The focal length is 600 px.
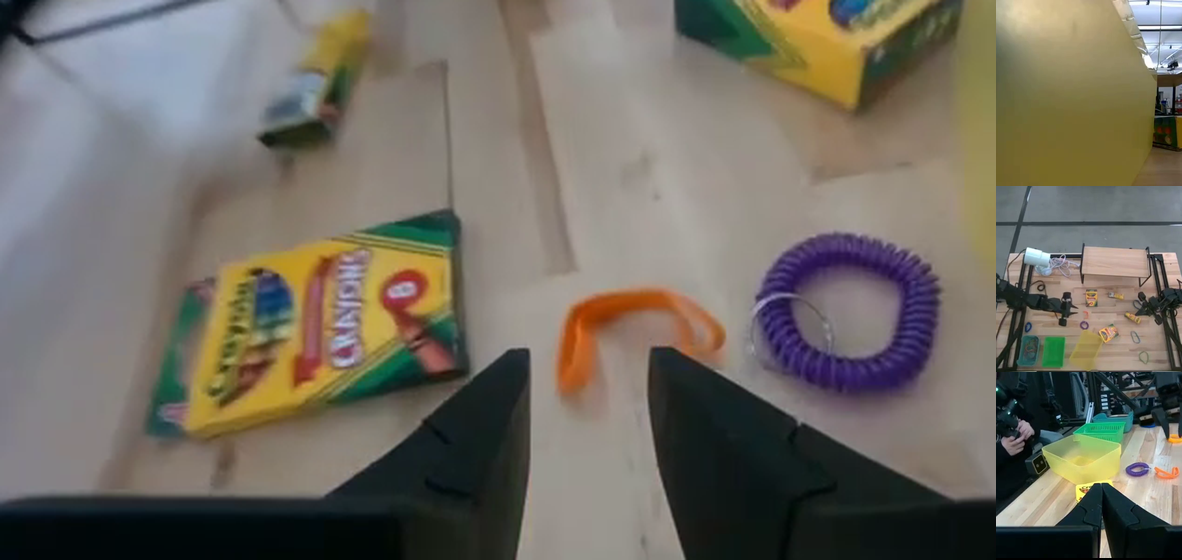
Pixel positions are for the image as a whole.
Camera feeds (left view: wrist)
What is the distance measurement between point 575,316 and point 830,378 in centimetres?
7.6

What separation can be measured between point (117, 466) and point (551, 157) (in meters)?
0.195

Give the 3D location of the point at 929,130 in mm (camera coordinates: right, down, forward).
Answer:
(155, -53, 203)

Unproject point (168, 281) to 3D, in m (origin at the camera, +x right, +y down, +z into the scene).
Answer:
(-0.142, 0.001, 0.269)

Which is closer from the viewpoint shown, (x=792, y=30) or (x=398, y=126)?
(x=792, y=30)

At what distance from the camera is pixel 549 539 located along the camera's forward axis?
6.42 inches

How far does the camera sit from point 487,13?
1.085ft

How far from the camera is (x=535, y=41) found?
0.303 metres

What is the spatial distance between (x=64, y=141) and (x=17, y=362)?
0.172 metres

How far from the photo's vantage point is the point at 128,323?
26.0 centimetres

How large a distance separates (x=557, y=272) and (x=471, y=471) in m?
0.153

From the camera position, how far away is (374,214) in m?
0.257

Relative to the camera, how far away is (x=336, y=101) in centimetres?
30.6

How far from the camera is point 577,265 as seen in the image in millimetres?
213

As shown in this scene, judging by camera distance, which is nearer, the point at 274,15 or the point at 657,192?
the point at 657,192

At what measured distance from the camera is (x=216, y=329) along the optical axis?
231 millimetres

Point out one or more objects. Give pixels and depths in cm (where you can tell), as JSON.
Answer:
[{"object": "crayon box", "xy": [314, 318], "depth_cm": 21.8}, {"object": "purple coiled band", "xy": [849, 311]}, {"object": "orange band", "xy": [577, 345]}]
